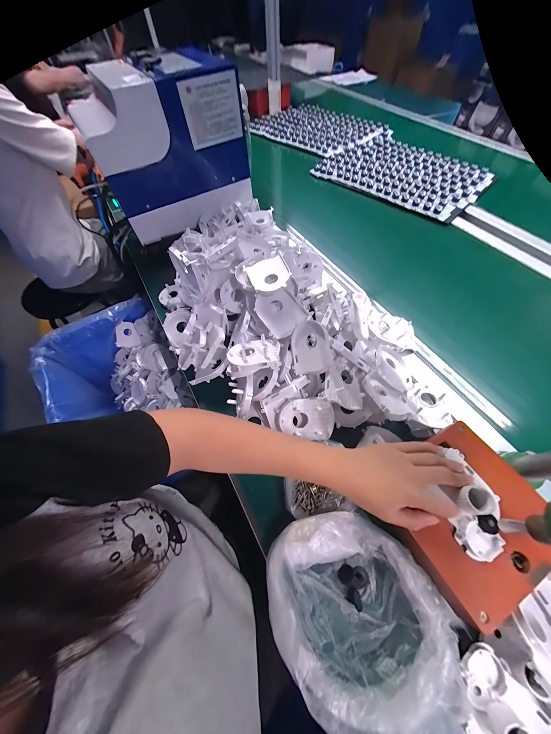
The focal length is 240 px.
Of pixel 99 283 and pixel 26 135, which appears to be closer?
pixel 26 135

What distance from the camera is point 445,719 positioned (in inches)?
8.86

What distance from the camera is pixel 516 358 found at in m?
0.856

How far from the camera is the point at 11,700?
4.91 inches

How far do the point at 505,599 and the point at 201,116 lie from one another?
829mm

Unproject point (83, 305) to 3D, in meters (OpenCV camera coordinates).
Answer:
(-0.750, -0.242, 0.953)

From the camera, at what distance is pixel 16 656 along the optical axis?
132 millimetres

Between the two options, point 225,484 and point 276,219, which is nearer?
point 225,484

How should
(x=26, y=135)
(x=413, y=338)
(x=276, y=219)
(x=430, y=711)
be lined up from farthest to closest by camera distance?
(x=276, y=219)
(x=26, y=135)
(x=413, y=338)
(x=430, y=711)

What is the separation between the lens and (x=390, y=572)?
0.291 m

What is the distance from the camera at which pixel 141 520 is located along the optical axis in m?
0.241

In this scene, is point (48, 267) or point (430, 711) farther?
point (48, 267)

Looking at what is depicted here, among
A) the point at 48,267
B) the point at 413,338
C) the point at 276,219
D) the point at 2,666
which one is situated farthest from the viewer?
the point at 276,219

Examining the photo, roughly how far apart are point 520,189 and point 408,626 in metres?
1.349

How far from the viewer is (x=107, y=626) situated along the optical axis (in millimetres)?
168

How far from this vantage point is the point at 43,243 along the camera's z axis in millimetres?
745

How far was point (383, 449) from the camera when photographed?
0.958 feet

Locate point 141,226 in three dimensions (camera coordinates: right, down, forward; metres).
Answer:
(-0.330, -0.346, 0.599)

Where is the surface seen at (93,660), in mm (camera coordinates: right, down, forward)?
(-120, 193, 160)

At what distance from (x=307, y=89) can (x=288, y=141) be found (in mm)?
629

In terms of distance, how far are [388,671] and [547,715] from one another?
0.141 metres

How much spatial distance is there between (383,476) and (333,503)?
94 mm

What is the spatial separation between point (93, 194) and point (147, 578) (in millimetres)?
717
